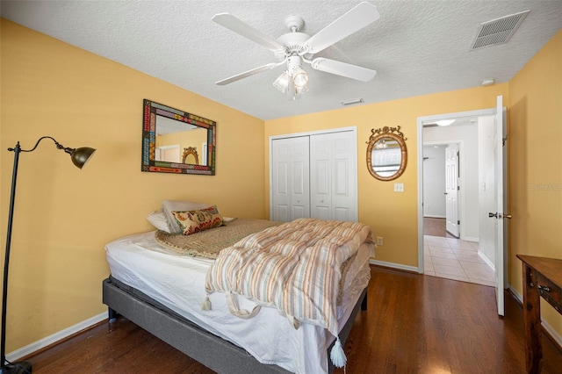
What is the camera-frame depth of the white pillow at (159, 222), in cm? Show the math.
Edges: (157, 210), (168, 232)
Actual size across the line of sight ≈ 26.0 cm
Apparent size = sqrt((168 - 157)^2 + (232 - 210)^2) = 25 px
Focal length ≈ 210 px
Distance from the camera = focal length * actual size / apparent size = 210 * 26.0 / 25 = 218.4 cm
